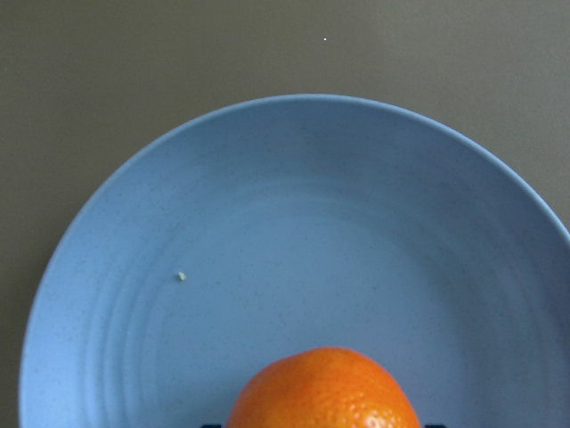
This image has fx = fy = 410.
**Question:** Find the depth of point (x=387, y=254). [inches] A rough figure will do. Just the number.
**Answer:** 7

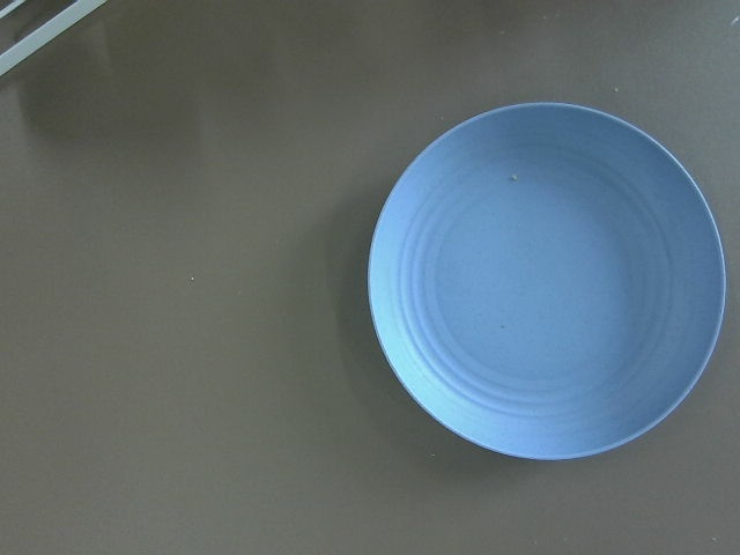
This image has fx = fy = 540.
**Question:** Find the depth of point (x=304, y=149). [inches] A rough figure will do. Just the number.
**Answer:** 14

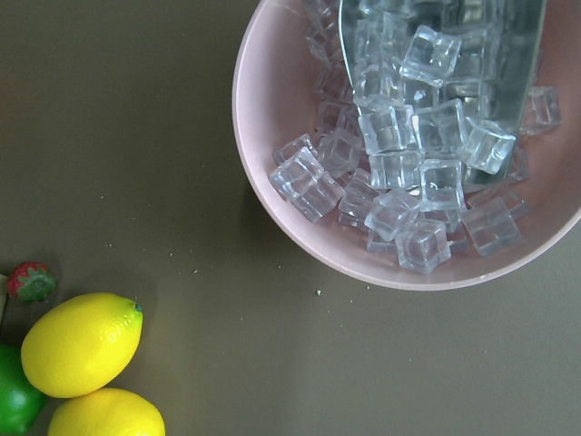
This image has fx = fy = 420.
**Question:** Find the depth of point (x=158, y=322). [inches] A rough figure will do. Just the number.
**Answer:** 13

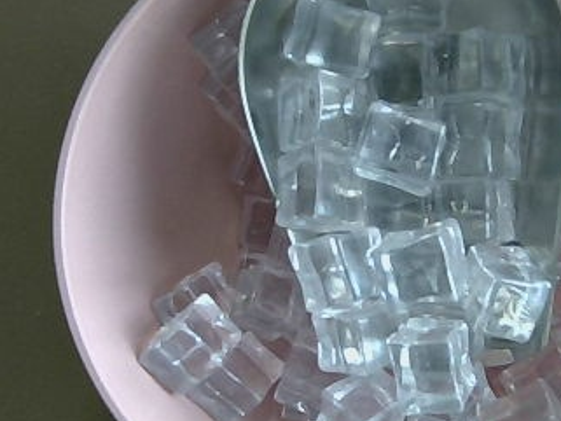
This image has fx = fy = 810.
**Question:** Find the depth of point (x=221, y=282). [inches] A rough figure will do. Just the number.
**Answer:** 12

